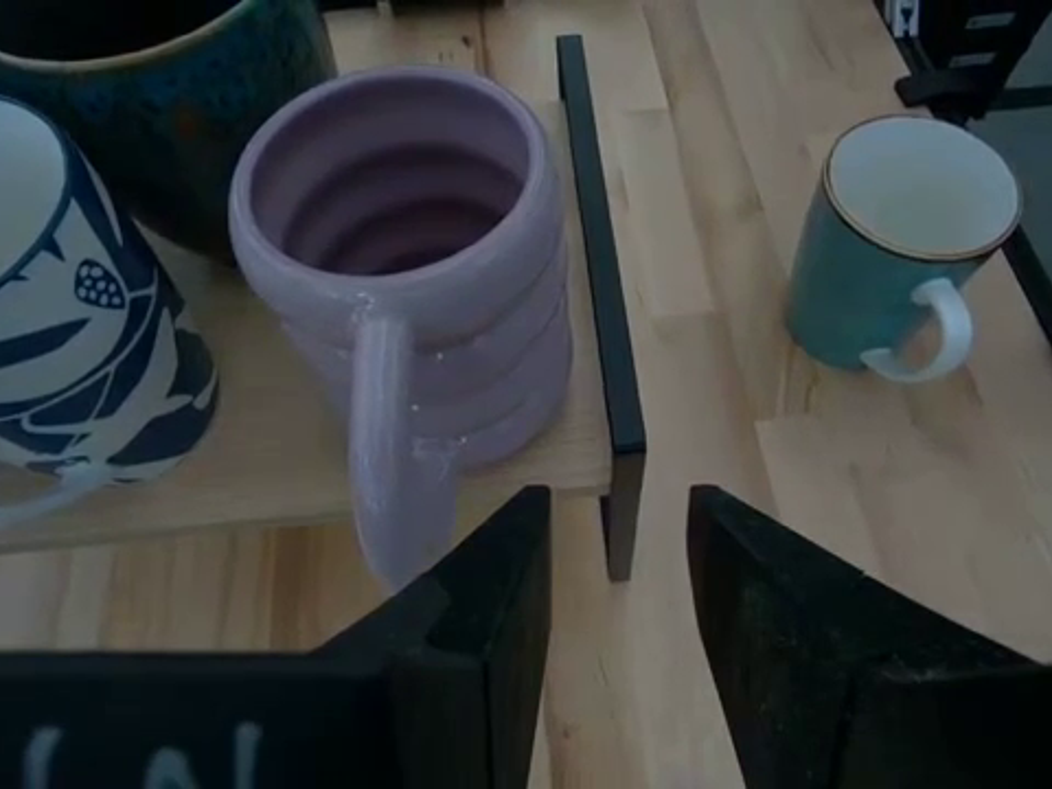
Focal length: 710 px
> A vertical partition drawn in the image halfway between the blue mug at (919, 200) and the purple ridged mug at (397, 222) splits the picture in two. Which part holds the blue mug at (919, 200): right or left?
right
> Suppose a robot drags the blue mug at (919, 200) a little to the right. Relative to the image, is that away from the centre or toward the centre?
away from the centre
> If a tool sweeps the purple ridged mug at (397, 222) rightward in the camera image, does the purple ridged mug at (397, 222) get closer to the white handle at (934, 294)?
yes
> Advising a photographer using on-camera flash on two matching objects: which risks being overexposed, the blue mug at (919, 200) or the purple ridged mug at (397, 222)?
the purple ridged mug
